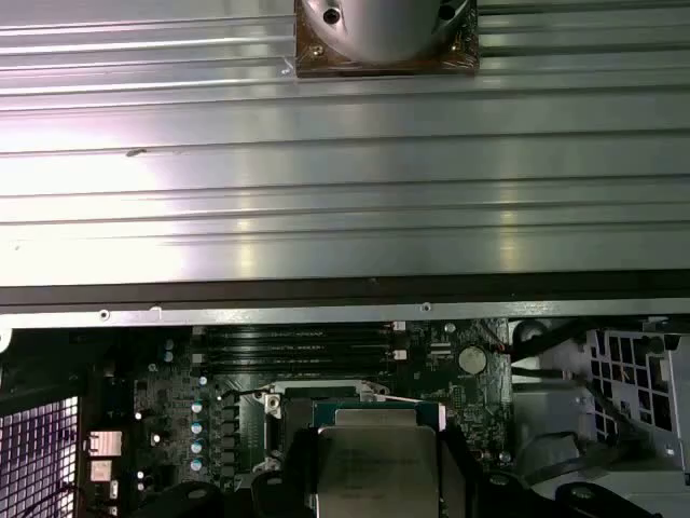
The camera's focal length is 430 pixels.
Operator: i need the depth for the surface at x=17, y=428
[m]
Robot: Roughly 0.239 metres.
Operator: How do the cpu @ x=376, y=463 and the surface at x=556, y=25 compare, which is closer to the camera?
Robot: The cpu @ x=376, y=463.
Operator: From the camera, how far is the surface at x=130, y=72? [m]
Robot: Roughly 0.392 metres.
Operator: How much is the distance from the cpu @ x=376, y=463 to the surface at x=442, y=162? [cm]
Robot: Roughly 28.0 centimetres.
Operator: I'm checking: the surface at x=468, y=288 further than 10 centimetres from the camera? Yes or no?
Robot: Yes.
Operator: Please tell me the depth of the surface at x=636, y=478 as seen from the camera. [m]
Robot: Roughly 0.230 metres.
